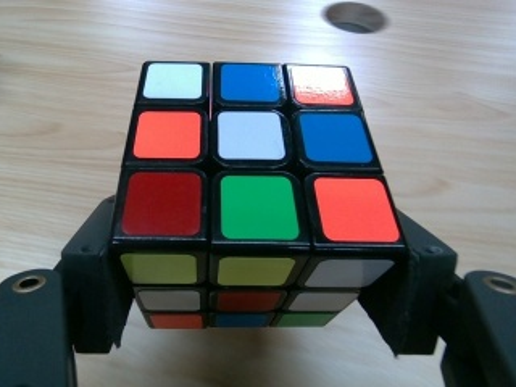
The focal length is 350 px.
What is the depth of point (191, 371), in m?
0.12
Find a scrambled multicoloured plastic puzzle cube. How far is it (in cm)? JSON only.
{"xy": [257, 228], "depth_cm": 6.9}
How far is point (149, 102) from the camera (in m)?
0.09
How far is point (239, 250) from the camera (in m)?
0.07
